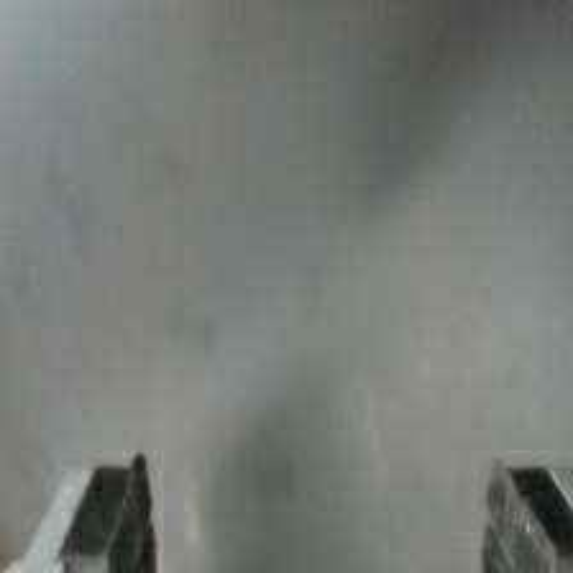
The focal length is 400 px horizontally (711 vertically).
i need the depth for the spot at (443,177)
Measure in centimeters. Around 11.8 centimeters
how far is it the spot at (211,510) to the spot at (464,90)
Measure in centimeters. Around 11.5 centimeters
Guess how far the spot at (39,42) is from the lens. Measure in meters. Around 0.114 meters
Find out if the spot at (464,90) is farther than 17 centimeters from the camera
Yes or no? No
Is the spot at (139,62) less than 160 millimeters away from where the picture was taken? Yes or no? Yes
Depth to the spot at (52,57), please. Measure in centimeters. Around 11.5 centimeters
